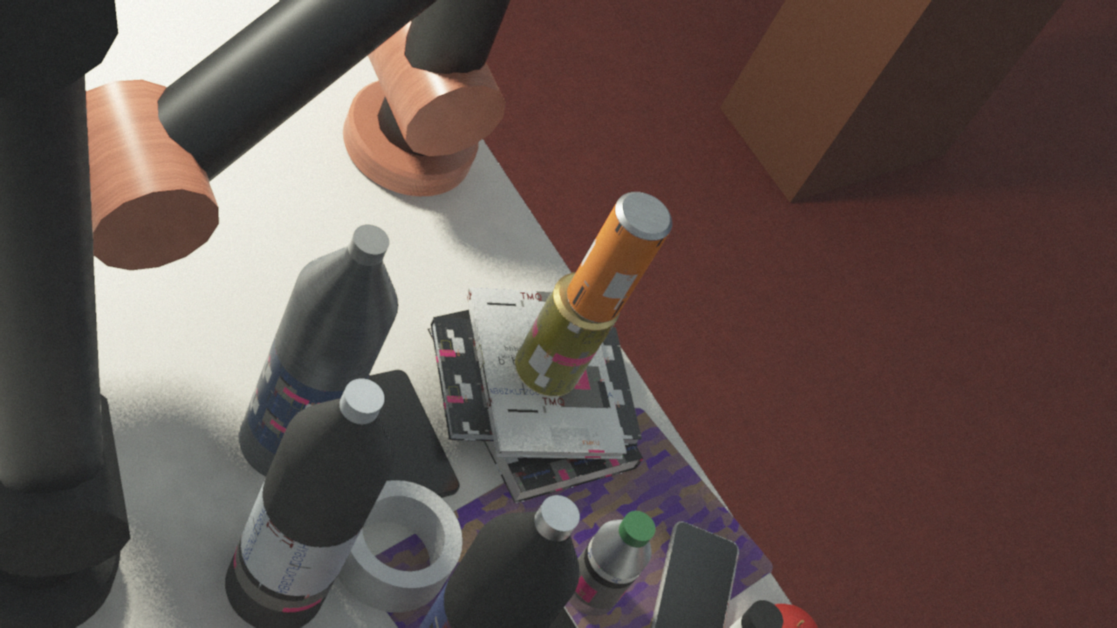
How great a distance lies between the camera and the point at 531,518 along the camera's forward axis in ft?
4.35

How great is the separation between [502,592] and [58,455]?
342mm

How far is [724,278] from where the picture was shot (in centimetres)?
298.2

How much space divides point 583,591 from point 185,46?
28.88 inches

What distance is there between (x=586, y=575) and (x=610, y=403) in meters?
0.20

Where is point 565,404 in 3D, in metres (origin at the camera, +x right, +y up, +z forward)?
(0.006, -0.088, 1.709)

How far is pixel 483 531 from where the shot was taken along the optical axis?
1.36 m

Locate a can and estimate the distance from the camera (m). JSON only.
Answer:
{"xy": [619, 256], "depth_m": 1.543}

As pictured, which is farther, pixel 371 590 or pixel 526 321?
pixel 526 321

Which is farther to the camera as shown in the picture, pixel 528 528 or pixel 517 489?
pixel 517 489

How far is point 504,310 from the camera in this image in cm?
175.2

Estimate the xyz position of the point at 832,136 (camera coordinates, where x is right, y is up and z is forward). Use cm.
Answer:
(47.0, 30.4, 301.2)

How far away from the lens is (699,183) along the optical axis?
3097 millimetres

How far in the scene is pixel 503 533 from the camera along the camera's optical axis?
4.391ft

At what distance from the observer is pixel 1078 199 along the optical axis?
343.6cm

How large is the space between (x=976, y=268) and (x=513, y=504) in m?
1.76

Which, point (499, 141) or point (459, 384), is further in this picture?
point (499, 141)

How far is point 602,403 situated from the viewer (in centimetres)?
172.5
